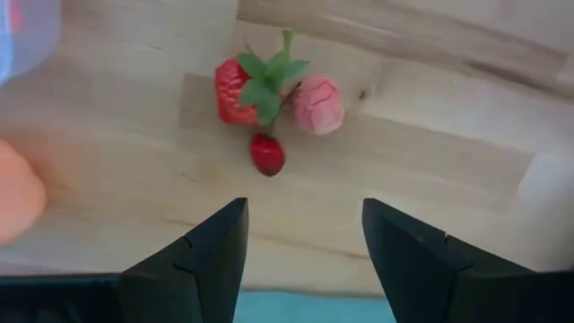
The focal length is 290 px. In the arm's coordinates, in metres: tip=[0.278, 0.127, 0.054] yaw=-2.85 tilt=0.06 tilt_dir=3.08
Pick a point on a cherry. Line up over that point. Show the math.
Cherry: at (267, 154)
Where the gripper would land: (298, 153)
Gap right in the picture ≈ -0.017 m
Gap up in the picture ≈ 0.005 m
Picture right, in the arm's axes = (cos(yaw), sin(yaw)) = (cos(-2.85), sin(-2.85)) = (-0.958, -0.287)
Picture up, in the arm's axes = (-sin(yaw), cos(yaw)) = (0.287, -0.958)
Move = gap right × picture right + gap up × picture up = -0.017 × (-0.958, -0.287) + 0.005 × (0.287, -0.958) = (0.018, 0.000) m
Target = tip + move = (0.278, 0.127) + (0.018, 0.000) = (0.296, 0.127) m
Length of the move = √(0.018² + 0.000²) = 0.018 m
Already lined up (within 0.02 m)? 0.018 < 0.02, so yes
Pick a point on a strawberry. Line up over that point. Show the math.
Strawberry: at (235, 90)
Where the gripper would land: (298, 153)
Gap right in the picture ≈ -0.031 m
Gap up in the picture ≈ 0.039 m
Picture right, in the arm's axes = (cos(yaw), sin(yaw)) = (cos(-2.85), sin(-2.85)) = (-0.958, -0.287)
Picture up, in the arm's axes = (-sin(yaw), cos(yaw)) = (0.287, -0.958)
Move = gap right × picture right + gap up × picture up = -0.031 × (-0.958, -0.287) + 0.039 × (0.287, -0.958) = (0.041, -0.028) m
Target = tip + move = (0.278, 0.127) + (0.041, -0.028) = (0.319, 0.099) m
Length of the move = √(0.041² + (-0.028)²) = 0.050 m
Already lined up (within 0.02 m)? 0.050 ≥ 0.02, so no
